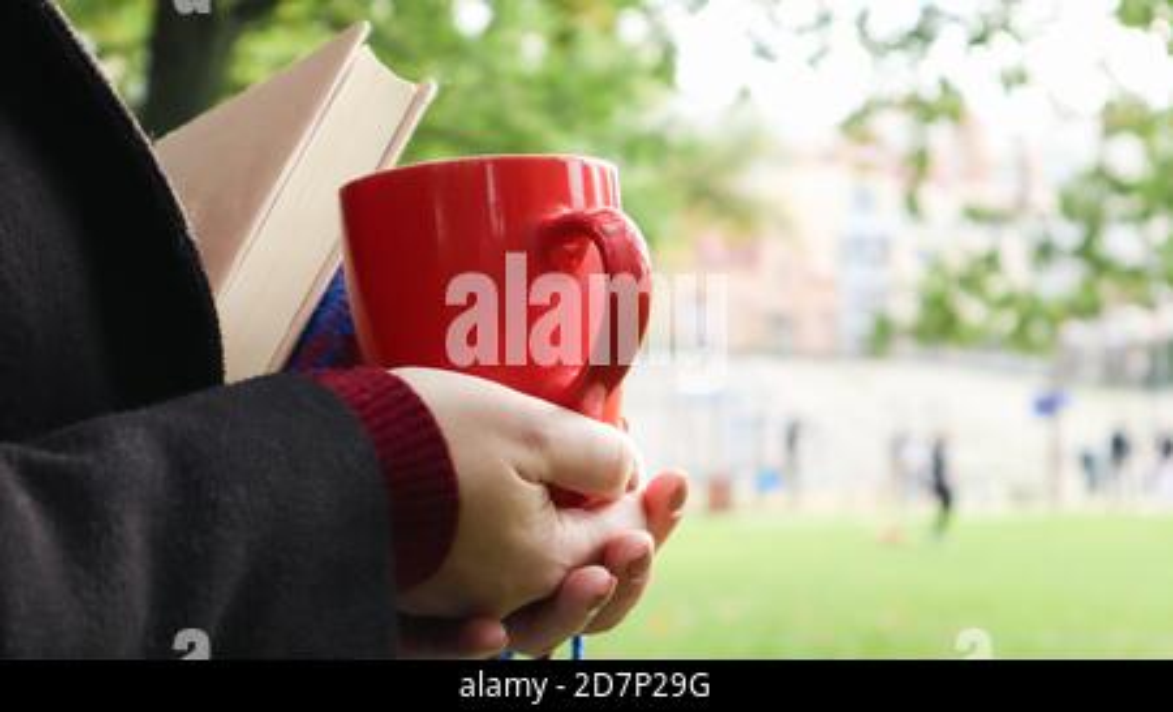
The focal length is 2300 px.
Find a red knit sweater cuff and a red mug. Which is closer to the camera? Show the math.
Red knit sweater cuff: pixel (405, 465), depth ~ 68.5 cm
Red mug: pixel (501, 275), depth ~ 76.3 cm
Depths: 68.5 < 76.3
Closer to the camera: red knit sweater cuff
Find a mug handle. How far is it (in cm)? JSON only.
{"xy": [613, 264], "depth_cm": 75.0}
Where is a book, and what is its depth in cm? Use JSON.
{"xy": [285, 186], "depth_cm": 79.9}
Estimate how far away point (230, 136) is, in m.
0.829
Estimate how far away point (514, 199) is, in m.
0.767
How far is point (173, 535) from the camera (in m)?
0.648
